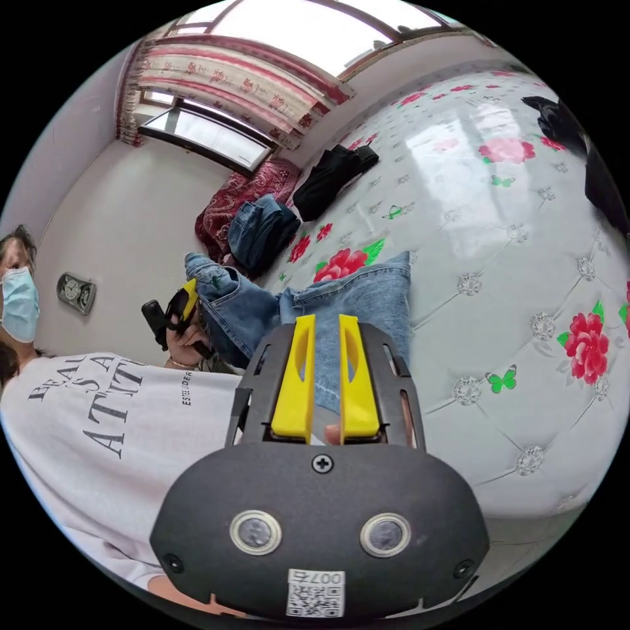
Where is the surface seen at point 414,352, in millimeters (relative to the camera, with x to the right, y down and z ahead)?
(122, 38, 207)

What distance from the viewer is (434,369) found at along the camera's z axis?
18.0cm

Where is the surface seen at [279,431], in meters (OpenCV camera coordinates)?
(-0.013, 0.039, 0.058)

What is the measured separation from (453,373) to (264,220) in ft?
2.621

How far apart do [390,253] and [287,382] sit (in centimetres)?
30.1

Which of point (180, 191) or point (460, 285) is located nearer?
point (460, 285)

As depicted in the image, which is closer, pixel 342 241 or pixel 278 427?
pixel 278 427

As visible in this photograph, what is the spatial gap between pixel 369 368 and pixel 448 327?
0.547 feet

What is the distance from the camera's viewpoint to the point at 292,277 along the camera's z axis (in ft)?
1.981

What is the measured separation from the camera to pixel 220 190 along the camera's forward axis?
1.205 metres

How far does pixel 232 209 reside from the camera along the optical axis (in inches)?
46.54

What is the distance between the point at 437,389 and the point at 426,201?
32.2cm

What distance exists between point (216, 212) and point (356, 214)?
4.168 ft

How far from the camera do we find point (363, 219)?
1.321 ft

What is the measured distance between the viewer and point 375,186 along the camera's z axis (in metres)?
0.410

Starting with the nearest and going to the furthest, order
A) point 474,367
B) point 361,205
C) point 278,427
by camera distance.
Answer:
point 278,427, point 474,367, point 361,205

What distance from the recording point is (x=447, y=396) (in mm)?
156

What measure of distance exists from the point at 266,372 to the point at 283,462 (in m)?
0.042

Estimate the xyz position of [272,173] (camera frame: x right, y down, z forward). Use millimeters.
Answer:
(-391, -1319, 1300)

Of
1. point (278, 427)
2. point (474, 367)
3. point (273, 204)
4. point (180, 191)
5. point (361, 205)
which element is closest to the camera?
point (278, 427)

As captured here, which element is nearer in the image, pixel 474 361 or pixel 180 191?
pixel 474 361

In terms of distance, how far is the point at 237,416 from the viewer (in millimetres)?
63

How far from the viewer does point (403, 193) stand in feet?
1.038
